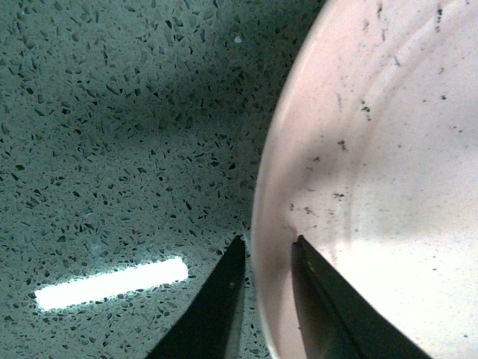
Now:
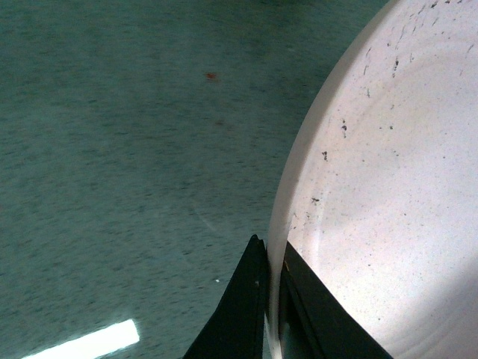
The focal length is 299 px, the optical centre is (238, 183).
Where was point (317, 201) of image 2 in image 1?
moved
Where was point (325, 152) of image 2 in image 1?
moved
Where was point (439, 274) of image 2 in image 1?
out of view
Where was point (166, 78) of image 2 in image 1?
out of view
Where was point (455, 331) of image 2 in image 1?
out of view
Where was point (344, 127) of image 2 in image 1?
moved
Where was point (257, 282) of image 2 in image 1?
on the gripper
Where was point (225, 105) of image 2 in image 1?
out of view
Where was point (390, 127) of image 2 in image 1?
moved
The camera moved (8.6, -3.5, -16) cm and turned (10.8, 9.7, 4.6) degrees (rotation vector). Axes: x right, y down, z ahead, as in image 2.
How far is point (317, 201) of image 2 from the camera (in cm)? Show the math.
Same point in image 1: it moved, so can't triangulate
Depth by eye ≈ 11.1 cm
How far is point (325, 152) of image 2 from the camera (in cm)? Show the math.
Same point in image 1: it moved, so can't triangulate
Depth by eye ≈ 10.6 cm
